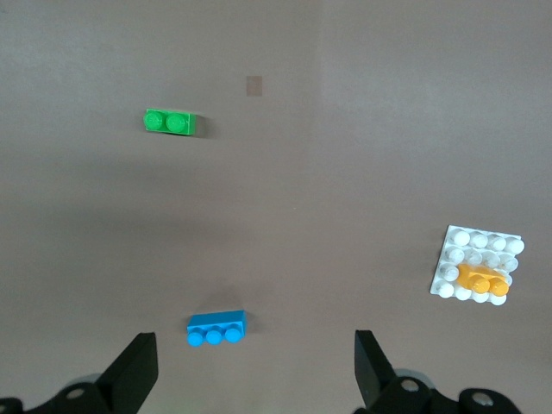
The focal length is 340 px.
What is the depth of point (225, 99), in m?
0.51
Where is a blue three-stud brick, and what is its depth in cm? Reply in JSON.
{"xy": [216, 328], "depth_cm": 55.6}
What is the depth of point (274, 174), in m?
0.54
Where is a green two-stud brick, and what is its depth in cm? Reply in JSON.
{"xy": [171, 122], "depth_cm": 46.8}
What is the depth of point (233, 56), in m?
0.50
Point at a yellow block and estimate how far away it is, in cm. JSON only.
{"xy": [484, 280], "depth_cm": 53.8}
